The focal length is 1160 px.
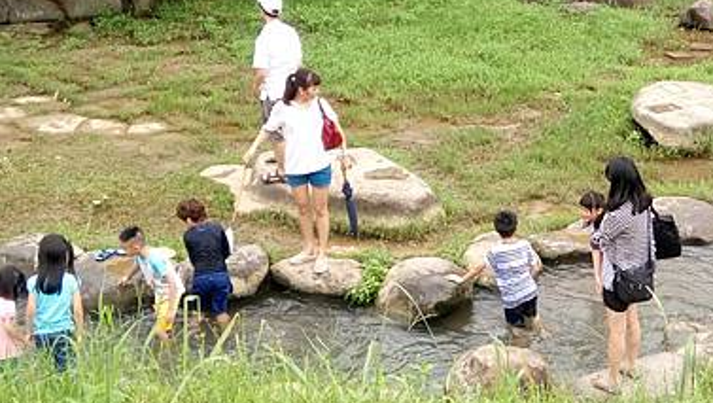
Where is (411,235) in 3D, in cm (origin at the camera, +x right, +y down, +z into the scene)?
(45, 28, 946)

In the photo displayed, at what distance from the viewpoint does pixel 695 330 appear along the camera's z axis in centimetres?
779

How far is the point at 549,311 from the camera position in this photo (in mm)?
8288

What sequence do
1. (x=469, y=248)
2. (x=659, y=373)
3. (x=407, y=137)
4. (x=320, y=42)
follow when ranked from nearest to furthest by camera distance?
(x=659, y=373), (x=469, y=248), (x=407, y=137), (x=320, y=42)

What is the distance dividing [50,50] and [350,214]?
6995 mm

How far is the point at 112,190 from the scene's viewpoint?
10404 mm

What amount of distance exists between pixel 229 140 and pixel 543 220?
11.8 feet

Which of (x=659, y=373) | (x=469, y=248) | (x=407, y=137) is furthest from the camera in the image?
(x=407, y=137)

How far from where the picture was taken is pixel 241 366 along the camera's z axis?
4.58m

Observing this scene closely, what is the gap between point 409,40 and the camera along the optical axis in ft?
48.3

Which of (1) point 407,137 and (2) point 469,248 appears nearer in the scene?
(2) point 469,248

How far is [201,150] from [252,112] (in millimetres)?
1152

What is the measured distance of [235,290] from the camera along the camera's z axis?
28.1 feet

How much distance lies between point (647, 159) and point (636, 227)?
4.53 m

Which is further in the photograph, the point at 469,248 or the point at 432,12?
the point at 432,12

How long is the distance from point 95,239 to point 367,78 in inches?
190

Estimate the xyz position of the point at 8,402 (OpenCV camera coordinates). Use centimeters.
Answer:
(-126, 72, 431)

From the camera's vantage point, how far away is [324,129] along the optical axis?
8.95m

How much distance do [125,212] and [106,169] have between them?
1011 mm

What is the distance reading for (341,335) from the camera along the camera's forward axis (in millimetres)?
8045

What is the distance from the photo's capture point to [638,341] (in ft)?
23.3

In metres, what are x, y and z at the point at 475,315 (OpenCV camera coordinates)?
(0.85, 0.81, 8.31)

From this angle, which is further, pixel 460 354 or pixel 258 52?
pixel 258 52
